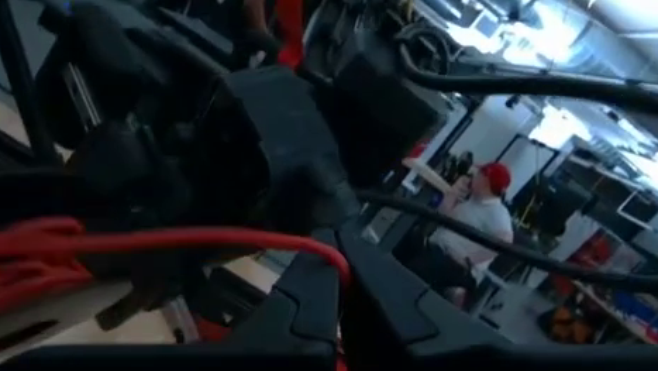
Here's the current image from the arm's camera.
### For this photo, is the spot at (9, 294) or the spot at (548, 305) closer to the camera?
the spot at (9, 294)

### Please tell me whether the spot at (176, 195) or the spot at (640, 165) is farther from the camera.
the spot at (640, 165)

### Which object lies further away from the lens, the spot at (114, 76) or the spot at (657, 151)?
the spot at (657, 151)

### How far is the spot at (288, 213) from where the picture was taken? Round it. Don't use digits.
eighteen centimetres

